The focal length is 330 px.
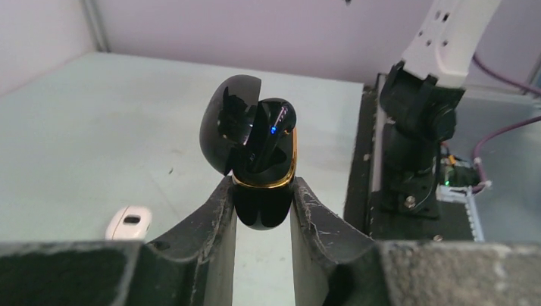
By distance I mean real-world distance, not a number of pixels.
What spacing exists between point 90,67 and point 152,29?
17.4 centimetres

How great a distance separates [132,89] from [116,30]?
27.2cm

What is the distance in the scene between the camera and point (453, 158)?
481mm

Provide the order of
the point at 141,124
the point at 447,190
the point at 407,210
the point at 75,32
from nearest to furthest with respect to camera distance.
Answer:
the point at 407,210
the point at 447,190
the point at 141,124
the point at 75,32

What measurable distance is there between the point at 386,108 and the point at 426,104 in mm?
59

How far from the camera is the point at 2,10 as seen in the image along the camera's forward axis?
2.067ft

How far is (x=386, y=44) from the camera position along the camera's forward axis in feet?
2.236

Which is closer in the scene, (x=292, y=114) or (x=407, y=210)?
(x=292, y=114)

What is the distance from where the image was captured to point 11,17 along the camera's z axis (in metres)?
0.647

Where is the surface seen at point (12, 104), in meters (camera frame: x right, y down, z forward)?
(-0.502, -0.094, 0.627)

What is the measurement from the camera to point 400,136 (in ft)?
1.397

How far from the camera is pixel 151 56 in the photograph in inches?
33.62

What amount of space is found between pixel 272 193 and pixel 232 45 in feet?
2.380

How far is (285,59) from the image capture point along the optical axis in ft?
2.495

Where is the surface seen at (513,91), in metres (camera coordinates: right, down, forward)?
(0.492, -0.125, 0.647)

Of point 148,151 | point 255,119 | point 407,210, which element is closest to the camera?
point 255,119

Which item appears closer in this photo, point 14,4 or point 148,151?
point 148,151

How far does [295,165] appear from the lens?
11.6 centimetres

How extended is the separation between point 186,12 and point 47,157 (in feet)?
1.469

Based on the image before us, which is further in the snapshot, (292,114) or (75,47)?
(75,47)

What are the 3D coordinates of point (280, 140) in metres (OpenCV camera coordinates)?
(0.004, -0.004, 0.112)

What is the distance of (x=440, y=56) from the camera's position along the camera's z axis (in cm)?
34.9
